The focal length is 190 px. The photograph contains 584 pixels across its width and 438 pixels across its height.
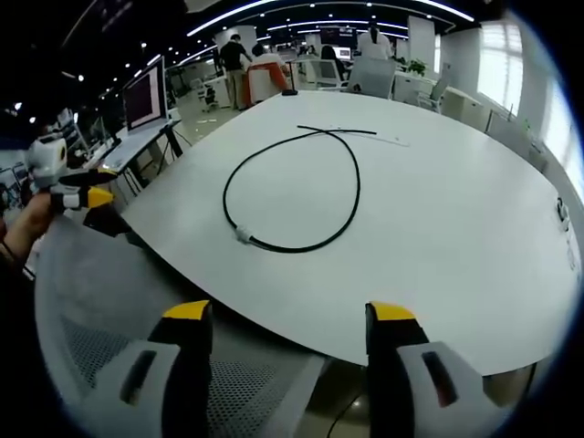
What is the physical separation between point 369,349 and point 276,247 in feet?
0.813

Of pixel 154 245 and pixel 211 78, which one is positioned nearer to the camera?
pixel 154 245

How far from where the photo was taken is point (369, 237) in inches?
11.81

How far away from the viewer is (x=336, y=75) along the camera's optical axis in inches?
79.51

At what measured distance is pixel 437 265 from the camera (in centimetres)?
24.4

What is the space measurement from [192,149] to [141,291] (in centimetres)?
55.0

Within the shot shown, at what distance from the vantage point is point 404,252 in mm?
272

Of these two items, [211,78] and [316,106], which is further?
[211,78]

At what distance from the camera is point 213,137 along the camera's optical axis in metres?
0.667

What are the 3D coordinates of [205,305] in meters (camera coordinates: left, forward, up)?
(0.041, 0.079, -0.040)

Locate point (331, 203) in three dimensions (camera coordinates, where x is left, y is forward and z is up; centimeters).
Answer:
(-7.5, 35.9, 3.3)

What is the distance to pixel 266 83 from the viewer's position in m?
2.290

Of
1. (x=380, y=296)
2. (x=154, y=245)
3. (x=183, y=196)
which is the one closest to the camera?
(x=380, y=296)

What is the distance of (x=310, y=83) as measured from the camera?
12.608 feet

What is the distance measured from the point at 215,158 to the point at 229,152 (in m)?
0.046

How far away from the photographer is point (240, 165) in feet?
1.584

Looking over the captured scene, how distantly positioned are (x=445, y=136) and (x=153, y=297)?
1.034 m

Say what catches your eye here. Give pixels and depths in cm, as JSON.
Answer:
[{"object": "gland", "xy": [243, 234], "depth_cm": 32.4}]
